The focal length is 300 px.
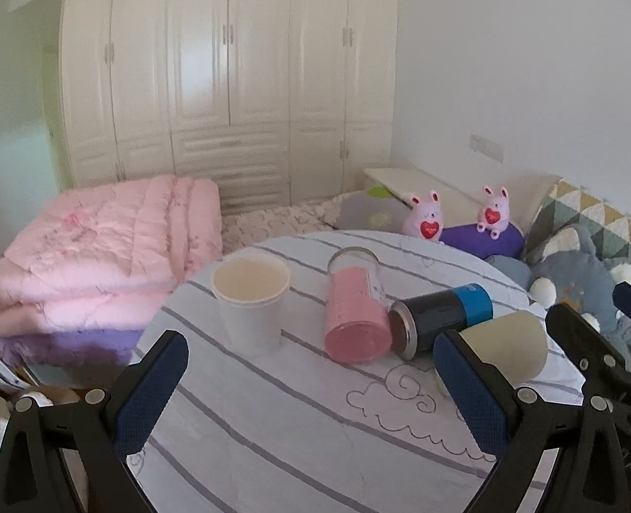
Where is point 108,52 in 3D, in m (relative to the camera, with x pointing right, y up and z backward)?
(-1.307, 1.277, -1.191)

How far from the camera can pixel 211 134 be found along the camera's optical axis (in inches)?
67.62

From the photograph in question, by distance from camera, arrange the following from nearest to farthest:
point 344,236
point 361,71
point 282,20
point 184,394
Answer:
point 184,394, point 344,236, point 282,20, point 361,71

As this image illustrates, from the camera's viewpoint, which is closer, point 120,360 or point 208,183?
point 120,360

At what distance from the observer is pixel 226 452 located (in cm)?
19.9

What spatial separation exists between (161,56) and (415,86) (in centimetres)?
166.0

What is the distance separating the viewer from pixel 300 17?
1.463 m

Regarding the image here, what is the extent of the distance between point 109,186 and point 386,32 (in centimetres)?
205.2

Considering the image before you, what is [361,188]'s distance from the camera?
2220 mm

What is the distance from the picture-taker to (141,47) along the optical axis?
126.3cm

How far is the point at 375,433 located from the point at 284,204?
198.3 cm

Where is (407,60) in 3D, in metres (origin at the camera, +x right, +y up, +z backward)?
(0.644, 1.343, -1.662)

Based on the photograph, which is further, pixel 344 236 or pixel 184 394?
pixel 344 236

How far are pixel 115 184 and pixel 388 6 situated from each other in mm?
2133

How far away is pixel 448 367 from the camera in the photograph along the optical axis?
3.81 inches

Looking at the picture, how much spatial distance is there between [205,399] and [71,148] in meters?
2.121

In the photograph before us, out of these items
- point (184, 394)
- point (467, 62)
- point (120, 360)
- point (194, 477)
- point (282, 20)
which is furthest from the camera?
point (282, 20)

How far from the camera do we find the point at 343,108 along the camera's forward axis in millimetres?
1886

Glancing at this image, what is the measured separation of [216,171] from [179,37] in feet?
3.167

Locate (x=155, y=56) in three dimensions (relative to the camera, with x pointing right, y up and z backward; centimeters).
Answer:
(-99.1, 123.5, -133.6)

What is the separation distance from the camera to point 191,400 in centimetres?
24.0

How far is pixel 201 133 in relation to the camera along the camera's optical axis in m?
1.694

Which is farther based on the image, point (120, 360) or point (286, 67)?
point (286, 67)
